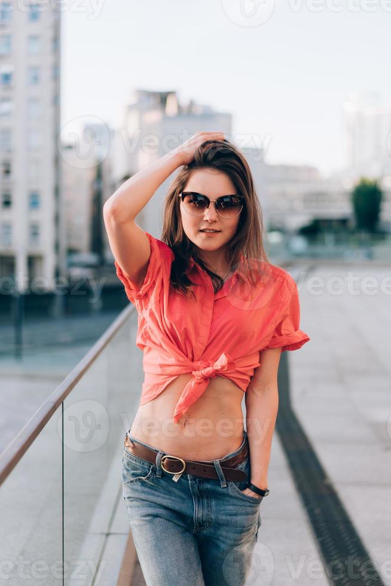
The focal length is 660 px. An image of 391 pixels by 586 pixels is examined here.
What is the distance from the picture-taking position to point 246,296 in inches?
60.9

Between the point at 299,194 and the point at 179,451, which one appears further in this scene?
the point at 299,194

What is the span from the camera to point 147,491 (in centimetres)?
146

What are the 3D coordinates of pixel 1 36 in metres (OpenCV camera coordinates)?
(-17.20, -22.76, 58.78)

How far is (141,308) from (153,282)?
8 cm

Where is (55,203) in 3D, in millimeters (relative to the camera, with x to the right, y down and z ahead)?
(-12139, -7824, 57656)

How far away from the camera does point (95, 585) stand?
237cm

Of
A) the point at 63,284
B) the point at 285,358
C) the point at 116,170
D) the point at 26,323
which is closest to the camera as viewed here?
the point at 285,358

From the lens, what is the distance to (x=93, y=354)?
2439 mm

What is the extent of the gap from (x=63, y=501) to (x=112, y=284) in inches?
2153

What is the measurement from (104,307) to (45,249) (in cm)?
1151

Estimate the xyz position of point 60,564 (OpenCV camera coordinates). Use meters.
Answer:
(-0.40, 0.80, 1.95)

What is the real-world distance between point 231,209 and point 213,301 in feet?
0.72

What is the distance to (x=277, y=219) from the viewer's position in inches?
2749

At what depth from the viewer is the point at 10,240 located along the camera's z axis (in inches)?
2253

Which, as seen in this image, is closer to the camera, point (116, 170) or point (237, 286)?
point (237, 286)

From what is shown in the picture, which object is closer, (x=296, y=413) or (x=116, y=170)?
(x=296, y=413)

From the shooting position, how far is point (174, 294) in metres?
1.51

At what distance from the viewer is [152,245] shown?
153 centimetres

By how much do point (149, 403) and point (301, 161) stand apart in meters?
61.4

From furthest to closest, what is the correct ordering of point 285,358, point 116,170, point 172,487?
point 116,170, point 285,358, point 172,487

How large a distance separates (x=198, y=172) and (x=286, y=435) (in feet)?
12.0

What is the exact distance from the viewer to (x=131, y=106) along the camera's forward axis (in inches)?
1259
